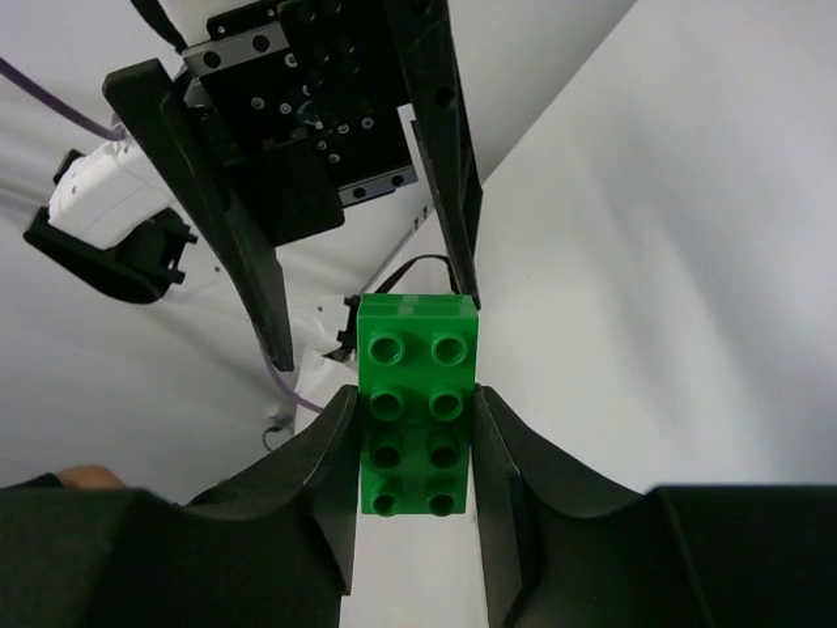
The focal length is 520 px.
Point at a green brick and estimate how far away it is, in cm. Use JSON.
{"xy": [416, 339], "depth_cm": 13.3}
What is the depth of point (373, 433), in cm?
14.0
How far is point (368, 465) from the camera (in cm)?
14.2
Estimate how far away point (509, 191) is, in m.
0.71
